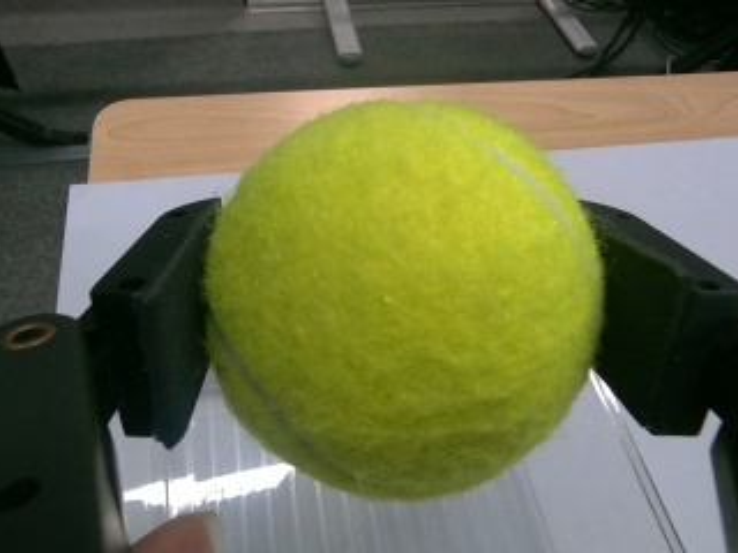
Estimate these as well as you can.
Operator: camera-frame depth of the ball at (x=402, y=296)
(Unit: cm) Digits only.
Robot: 7.3
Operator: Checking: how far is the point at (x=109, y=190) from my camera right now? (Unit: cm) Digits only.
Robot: 28.2
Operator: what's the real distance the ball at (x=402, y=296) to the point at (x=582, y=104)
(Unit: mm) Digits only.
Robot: 412
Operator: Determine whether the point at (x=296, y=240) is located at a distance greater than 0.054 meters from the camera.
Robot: yes
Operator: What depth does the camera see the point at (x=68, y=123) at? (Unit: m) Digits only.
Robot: 1.240
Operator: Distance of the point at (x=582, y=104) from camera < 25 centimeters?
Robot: no
